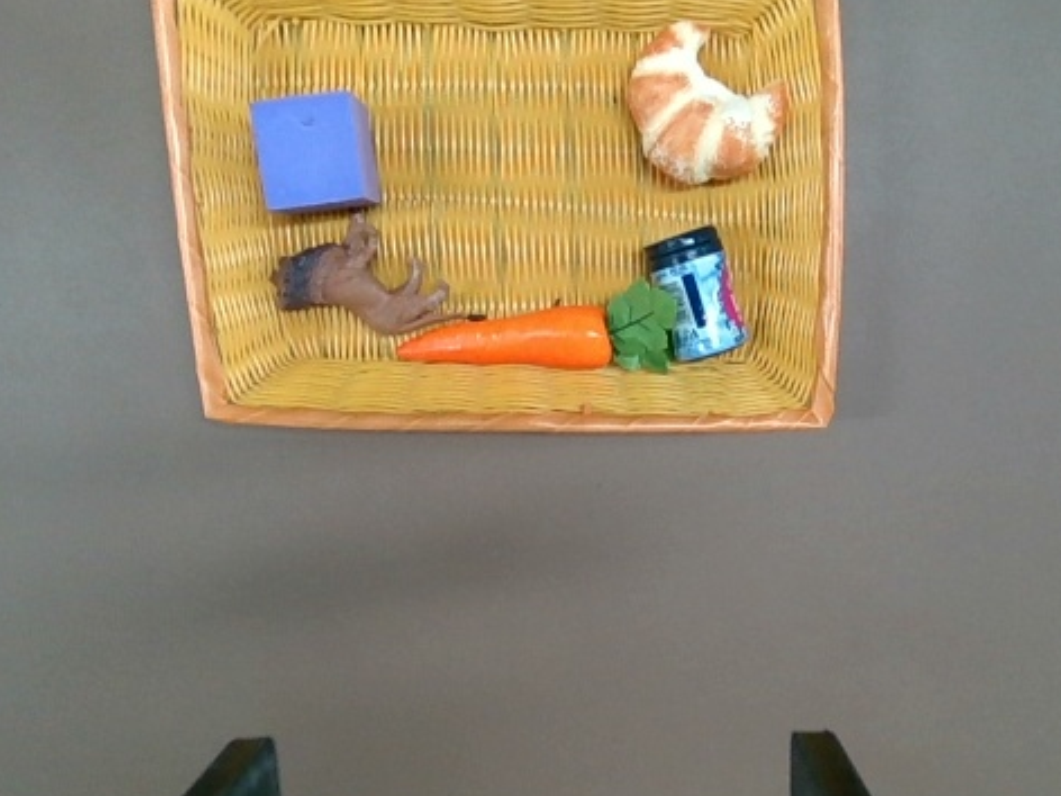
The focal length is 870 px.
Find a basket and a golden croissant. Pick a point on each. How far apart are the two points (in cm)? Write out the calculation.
Basket: pixel (488, 43), depth ~ 55.9 cm
Golden croissant: pixel (704, 133), depth ~ 52.3 cm
Gap in the image plane ~ 15.2 cm
Depth gap = 55.9 - 52.3 = 3.6 cm
Distance = sqrt(gap in the image plane**2 + depth gap**2) = sqrt(15.2**2 + 3.6**2) = 15.6 cm
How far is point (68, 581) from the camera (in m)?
0.619
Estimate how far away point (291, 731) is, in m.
0.637
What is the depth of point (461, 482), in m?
0.609
